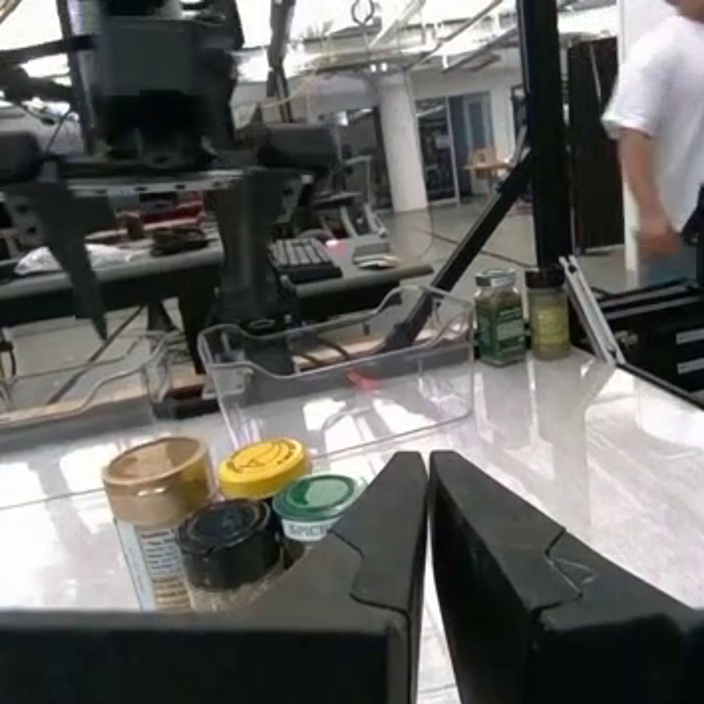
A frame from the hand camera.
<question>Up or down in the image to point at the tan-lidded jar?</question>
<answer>Down.</answer>
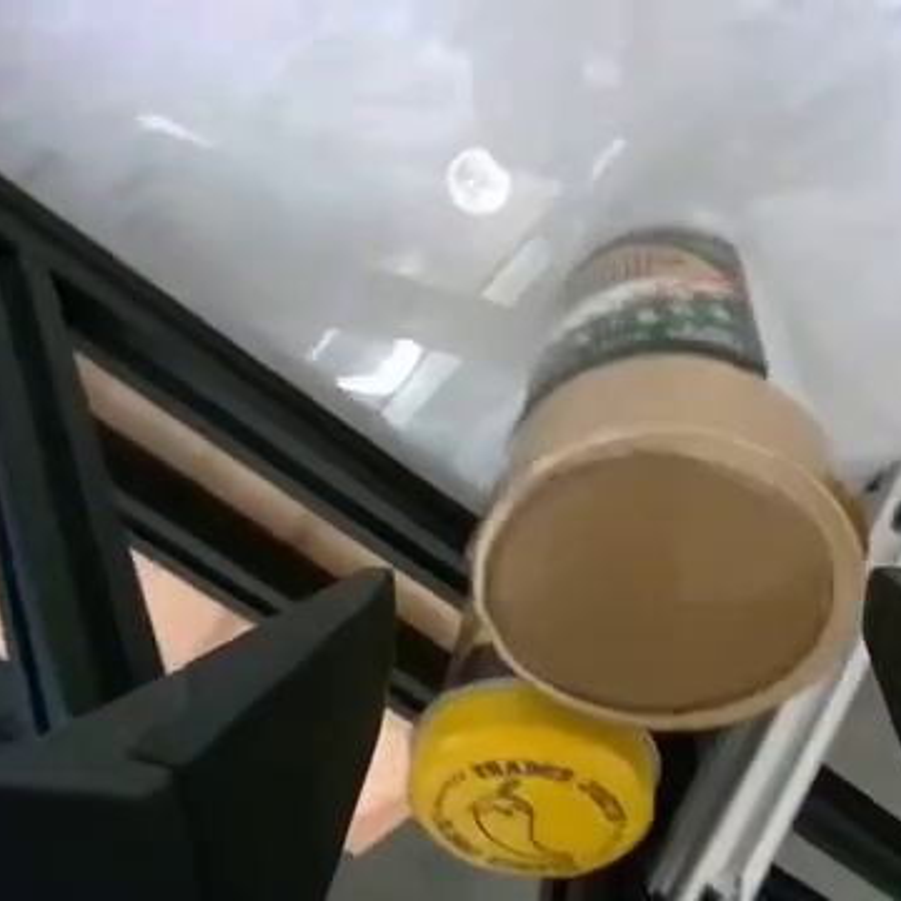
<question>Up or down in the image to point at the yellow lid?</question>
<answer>Down.</answer>
